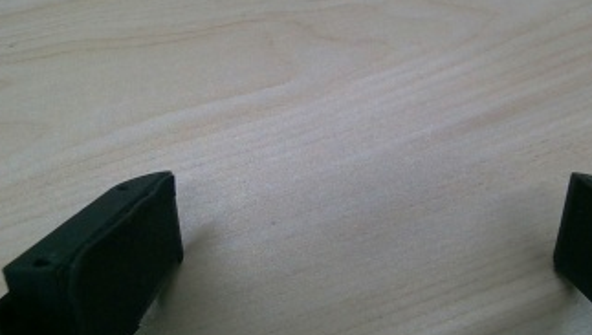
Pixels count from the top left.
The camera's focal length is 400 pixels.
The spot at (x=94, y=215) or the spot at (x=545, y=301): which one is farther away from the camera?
The spot at (x=545, y=301) is further away.
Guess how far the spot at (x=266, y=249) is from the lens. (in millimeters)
The camera is 102 mm from the spot at (x=266, y=249).
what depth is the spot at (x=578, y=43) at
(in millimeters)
The camera is 122 mm from the spot at (x=578, y=43).
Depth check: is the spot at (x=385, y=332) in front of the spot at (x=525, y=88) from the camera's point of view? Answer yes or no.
yes
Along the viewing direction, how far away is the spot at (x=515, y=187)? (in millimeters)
Its depth is about 103 mm.
